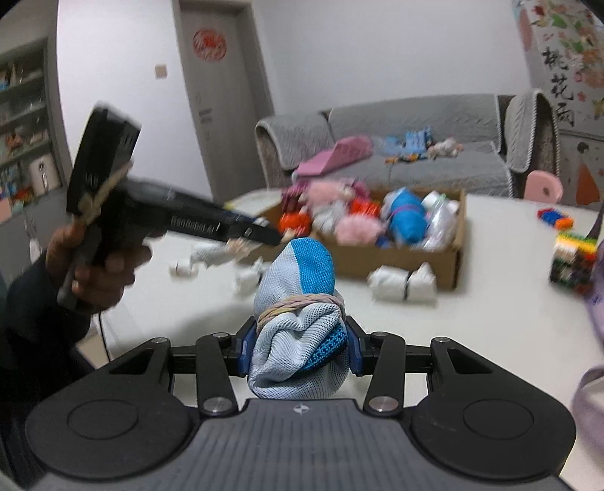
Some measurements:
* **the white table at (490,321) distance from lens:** 8 inches
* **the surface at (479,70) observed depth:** 47 inches
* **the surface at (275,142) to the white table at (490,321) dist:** 60 inches
